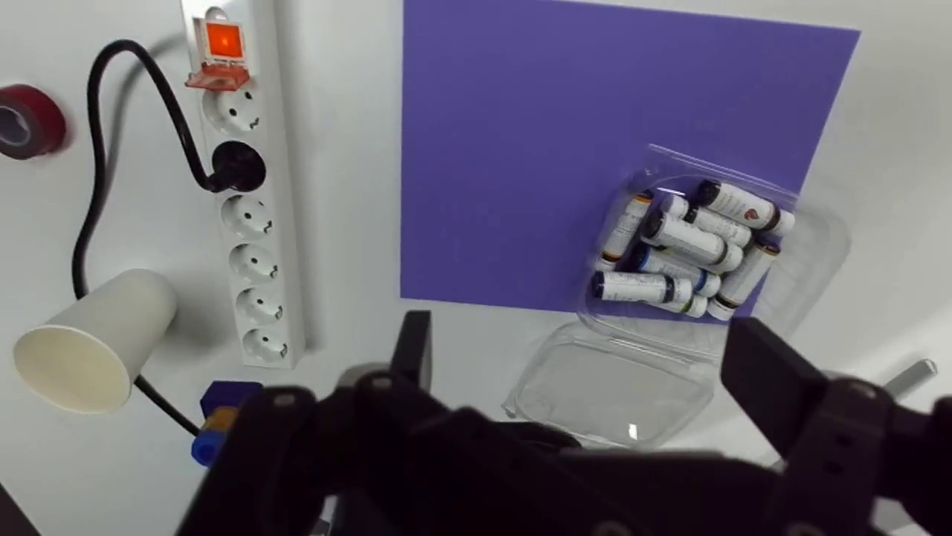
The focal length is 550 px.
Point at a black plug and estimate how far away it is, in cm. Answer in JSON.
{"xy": [239, 165], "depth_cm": 40.1}
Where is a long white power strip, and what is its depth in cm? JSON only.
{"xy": [249, 240], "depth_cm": 44.1}
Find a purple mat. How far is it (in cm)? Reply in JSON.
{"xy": [506, 150], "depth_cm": 43.9}
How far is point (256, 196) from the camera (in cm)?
42.1
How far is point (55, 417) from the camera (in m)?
0.594
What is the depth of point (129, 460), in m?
0.627
